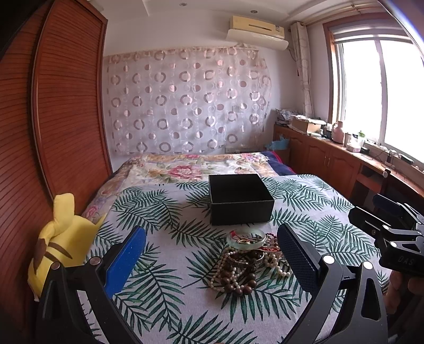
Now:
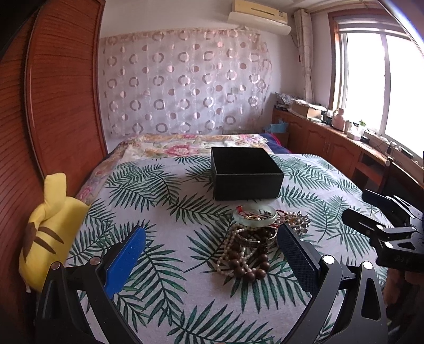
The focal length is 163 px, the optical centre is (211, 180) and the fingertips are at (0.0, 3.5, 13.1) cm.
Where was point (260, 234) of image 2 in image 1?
[250, 256]
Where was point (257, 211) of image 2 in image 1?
[249, 234]
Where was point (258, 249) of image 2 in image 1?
[247, 269]
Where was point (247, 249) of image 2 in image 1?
[237, 268]
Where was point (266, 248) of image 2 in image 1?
[254, 268]
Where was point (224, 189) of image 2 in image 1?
[219, 215]
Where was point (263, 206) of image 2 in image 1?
[255, 230]
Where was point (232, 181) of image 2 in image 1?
[225, 209]
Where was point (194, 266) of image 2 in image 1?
[191, 283]
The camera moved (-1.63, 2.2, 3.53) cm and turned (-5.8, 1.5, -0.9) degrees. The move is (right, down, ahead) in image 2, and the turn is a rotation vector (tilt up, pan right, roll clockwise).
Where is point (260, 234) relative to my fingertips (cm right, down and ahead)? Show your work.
Same point in image 1: (250, 256)
Lens distortion: noticeable, but triangulation still works here
Without the rotation = (250, 256) rotated by (5.8, -1.5, 0.9) degrees = (243, 237)
Shift in x = 243 - 260 = -17 px
Pixels from centre = 243 - 211 = 32 px
Depth = (focal length · move right - pixels from centre · move ahead) / shift = (163 · (-1.63) - 32 · 3.53) / (-17) = (-265.69 - 112.96) / (-17) = -378.65 / (-17) = 22.3 cm
Right of the camera ≈ 7.1 cm
Down from the camera ≈ 8.0 cm
Offset = (right, down, depth) - fingertips = (7.1, 8.0, 22.3) - (0.0, 3.5, 13.1) = (7.1, 4.5, 9.2) cm
Is that point where the fingertips would close? no
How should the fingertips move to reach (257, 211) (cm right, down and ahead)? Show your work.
Same point in image 1: (249, 234)
Lens distortion: small
Without the rotation = (249, 234) rotated by (5.8, -1.5, 0.9) degrees = (243, 217)
Shift in x = 243 - 257 = -14 px
Pixels from centre = 243 - 211 = 32 px
Depth = (focal length · move right - pixels from centre · move ahead) / shift = (163 · (-1.63) - 32 · 3.53) / (-14) = (-265.69 - 112.96) / (-14) = -378.65 / (-14) = 27.0 cm
Right of the camera ≈ 7.9 cm
Down from the camera ≈ 5.4 cm
Offset = (right, down, depth) - fingertips = (7.9, 5.4, 27.0) - (0.0, 3.5, 13.1) = (7.9, 1.9, 13.9) cm
Is that point where the fingertips would close? no
